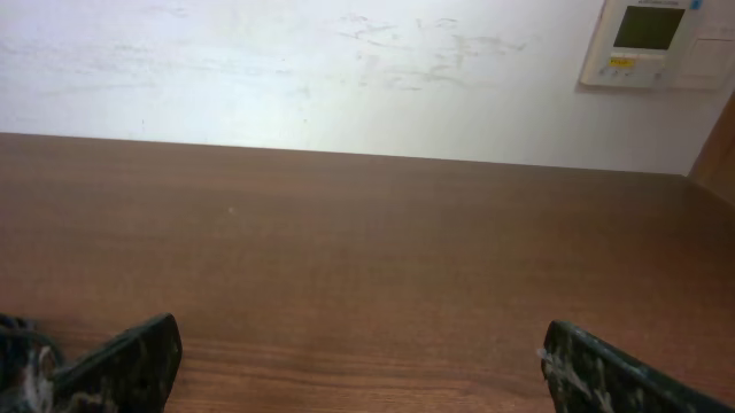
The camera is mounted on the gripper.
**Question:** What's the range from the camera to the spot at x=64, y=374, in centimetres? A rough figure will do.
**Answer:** 6 centimetres

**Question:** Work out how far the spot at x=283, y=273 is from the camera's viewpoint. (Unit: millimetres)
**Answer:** 365 millimetres

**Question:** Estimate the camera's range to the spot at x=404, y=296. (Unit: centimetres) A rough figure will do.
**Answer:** 35 centimetres

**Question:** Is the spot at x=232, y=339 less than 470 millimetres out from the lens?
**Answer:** yes

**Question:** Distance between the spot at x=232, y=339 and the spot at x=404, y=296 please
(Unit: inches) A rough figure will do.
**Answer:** 6 inches

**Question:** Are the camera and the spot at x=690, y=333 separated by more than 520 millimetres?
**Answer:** no

